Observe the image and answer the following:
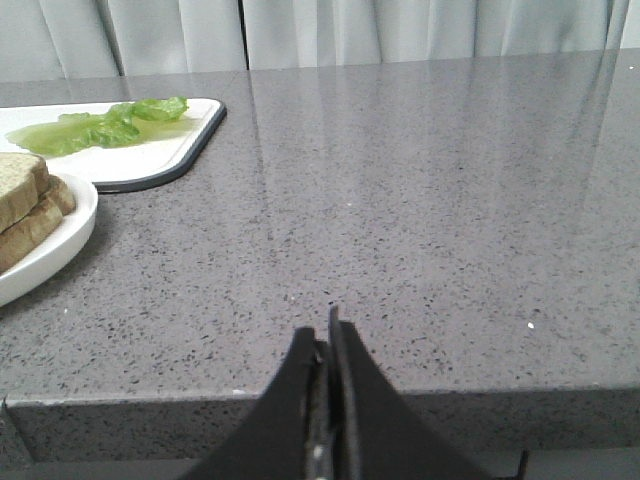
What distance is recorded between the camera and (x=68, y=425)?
20.5 cm

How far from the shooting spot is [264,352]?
0.218 metres

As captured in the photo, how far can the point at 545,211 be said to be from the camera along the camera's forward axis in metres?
0.315

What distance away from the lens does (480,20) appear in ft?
2.359

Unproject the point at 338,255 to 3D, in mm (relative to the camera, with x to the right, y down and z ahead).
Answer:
(12, 16, 284)

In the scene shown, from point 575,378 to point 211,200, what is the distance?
0.832 feet

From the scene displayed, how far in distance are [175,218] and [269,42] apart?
484mm

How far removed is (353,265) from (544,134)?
0.263 metres

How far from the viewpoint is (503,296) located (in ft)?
0.796

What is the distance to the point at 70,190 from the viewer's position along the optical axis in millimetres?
340

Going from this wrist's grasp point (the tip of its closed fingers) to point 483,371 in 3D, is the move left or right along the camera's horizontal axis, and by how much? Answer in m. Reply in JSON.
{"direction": "right", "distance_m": 0.065}

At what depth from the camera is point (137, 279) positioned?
274mm

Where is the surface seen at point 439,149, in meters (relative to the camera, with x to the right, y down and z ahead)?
(0.104, -0.067, 0.419)

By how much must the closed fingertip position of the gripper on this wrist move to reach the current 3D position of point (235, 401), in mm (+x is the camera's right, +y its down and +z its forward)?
(-36, 38, 83)

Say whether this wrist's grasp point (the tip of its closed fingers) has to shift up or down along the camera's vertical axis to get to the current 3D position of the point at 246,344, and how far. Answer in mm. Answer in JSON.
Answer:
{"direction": "down", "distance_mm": 21}

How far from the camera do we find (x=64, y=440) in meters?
0.208

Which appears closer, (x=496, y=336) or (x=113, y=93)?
(x=496, y=336)

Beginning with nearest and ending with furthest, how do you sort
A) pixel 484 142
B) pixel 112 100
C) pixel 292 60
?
1. pixel 484 142
2. pixel 112 100
3. pixel 292 60

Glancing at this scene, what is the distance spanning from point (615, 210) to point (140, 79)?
64.9cm

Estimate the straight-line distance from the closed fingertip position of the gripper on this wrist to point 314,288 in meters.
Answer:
0.141

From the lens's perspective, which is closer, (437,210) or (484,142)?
(437,210)

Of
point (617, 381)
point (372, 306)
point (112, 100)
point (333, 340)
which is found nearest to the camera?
point (333, 340)

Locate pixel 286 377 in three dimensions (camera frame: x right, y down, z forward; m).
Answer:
(-0.005, 0.027, 0.089)

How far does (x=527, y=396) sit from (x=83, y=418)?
0.178 m

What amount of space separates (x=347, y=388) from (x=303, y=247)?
210 millimetres

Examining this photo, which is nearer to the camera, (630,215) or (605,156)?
(630,215)

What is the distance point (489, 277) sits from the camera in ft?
0.844
